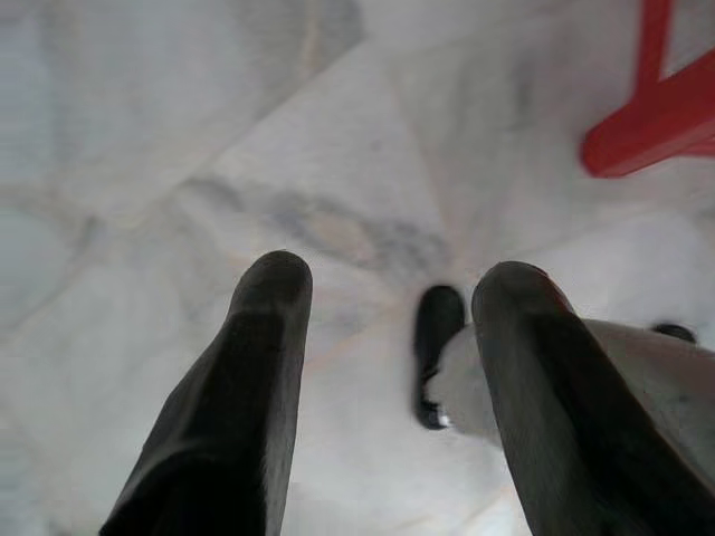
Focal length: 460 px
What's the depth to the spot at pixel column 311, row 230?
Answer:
Approximately 645 mm
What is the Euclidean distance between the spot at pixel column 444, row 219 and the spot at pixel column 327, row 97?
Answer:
Approximately 241 mm
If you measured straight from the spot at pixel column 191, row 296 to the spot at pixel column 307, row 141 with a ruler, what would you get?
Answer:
Approximately 282 mm
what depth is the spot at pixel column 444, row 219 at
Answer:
Approximately 634 mm
